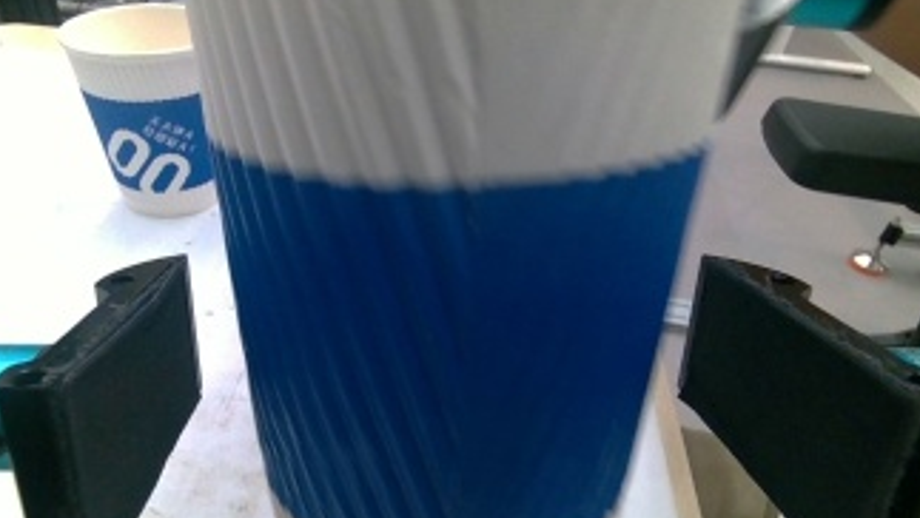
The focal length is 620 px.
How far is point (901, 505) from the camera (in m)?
0.069
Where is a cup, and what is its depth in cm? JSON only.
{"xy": [152, 66], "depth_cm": 27.4}
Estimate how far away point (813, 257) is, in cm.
148.7
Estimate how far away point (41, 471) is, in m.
0.069
